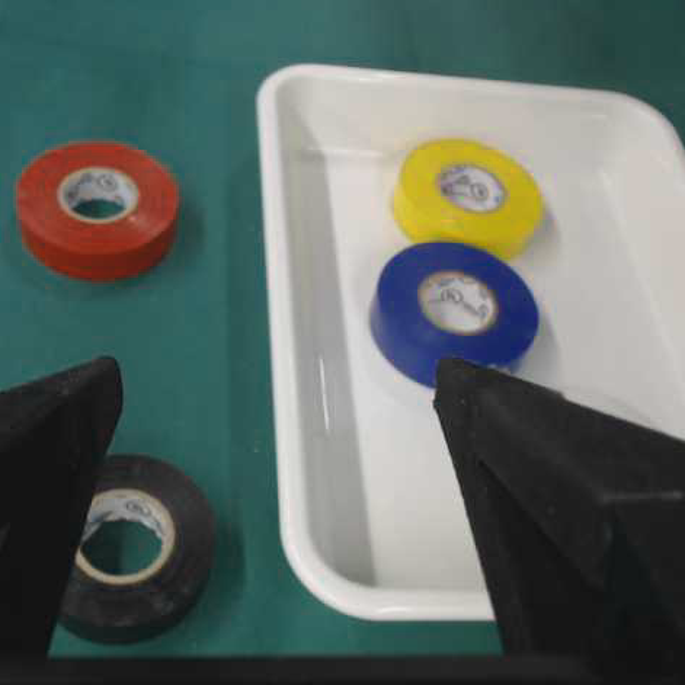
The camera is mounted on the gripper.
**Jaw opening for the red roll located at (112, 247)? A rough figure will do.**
~3 inches

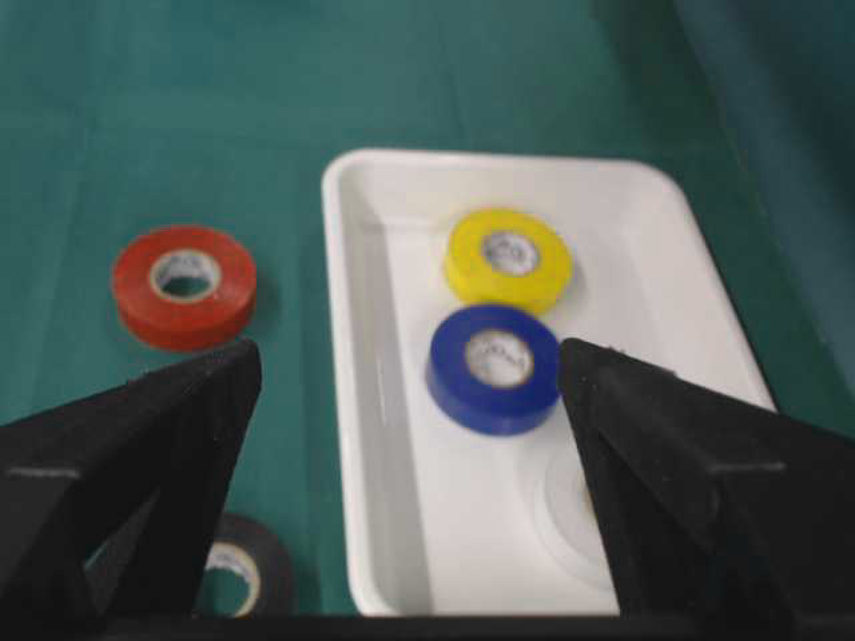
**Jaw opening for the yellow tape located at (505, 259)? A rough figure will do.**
~3 inches

